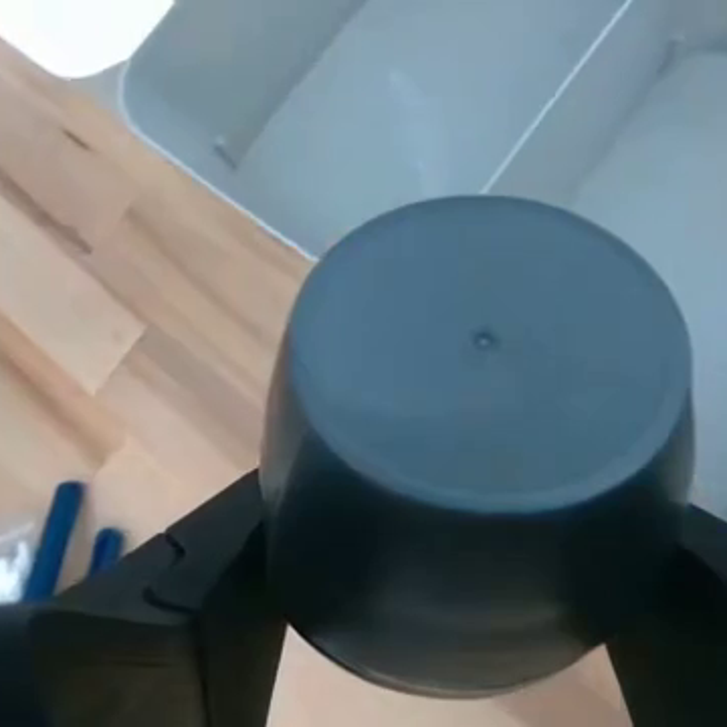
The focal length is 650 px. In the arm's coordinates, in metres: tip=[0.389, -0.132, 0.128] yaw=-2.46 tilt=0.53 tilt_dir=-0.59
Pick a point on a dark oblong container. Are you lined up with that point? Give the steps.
Dark oblong container: pixel (479, 433)
Spot straight below the gripper: (451, 469)
Offset right in the image ≈ 0.007 m
Offset up in the image ≈ 0.005 m
Image right, in the arm's axes = (cos(yaw), sin(yaw)) = (cos(-2.46), sin(-2.46)) = (-0.777, -0.630)
Image up, in the arm's axes = (-sin(yaw), cos(yaw)) = (0.630, -0.777)
Move = offset right × image right + offset up × image up = 0.007 × (-0.777, -0.630) + 0.005 × (0.630, -0.777) = (-0.002, -0.008) m
New position = tip + move = (0.389, -0.132) + (-0.002, -0.008) = (0.387, -0.140) m
Distance to move = √((-0.002)² + (-0.008)²) = 0.008 m
Lined up (within 0.02 m)? 0.008 < 0.02, so yes
